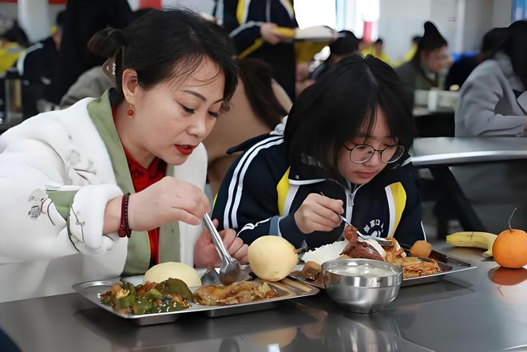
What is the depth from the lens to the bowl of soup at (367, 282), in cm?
202.0
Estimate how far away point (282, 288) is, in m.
2.022
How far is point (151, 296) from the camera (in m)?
1.978
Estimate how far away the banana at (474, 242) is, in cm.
254.9
